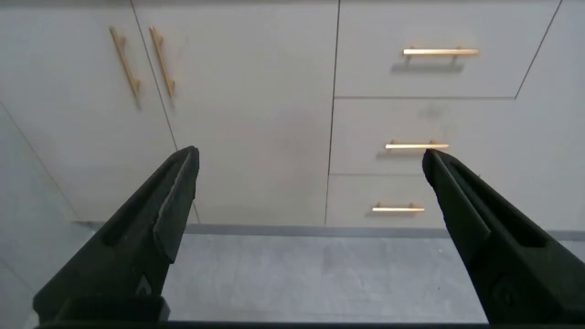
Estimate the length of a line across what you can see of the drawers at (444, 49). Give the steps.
True span ~ 37.0 cm
Endpoints: (338, 50), (535, 49)
Apparent span = sqrt((535 - 338)**2 + (50 - 49)**2) = 197 px
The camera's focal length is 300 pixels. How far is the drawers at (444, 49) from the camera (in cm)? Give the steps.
Depth = focal length * true span / apparent span = 300 * 37.0 / 197 = 56.3 cm
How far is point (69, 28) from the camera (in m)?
0.57
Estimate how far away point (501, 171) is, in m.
0.73
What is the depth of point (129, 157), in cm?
76.8
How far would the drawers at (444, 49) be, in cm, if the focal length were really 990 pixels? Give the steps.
Depth = focal length * true span / apparent span = 990 * 37.0 / 197 = 185.9 cm
